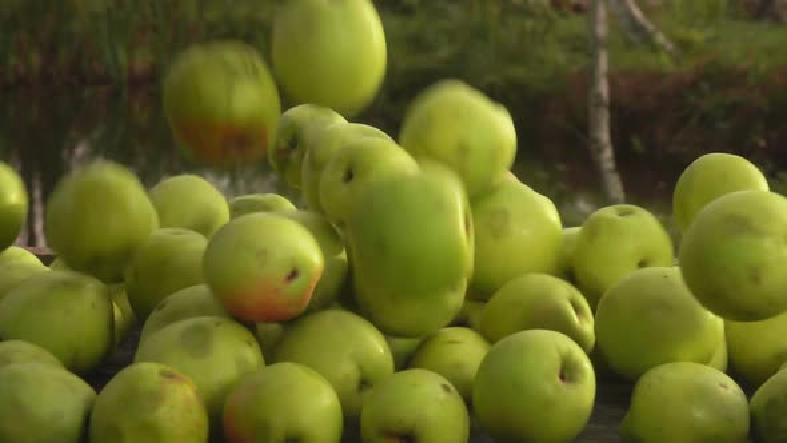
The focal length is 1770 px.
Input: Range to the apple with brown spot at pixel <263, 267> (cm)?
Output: 107.3
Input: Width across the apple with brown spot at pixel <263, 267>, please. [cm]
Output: 7.3
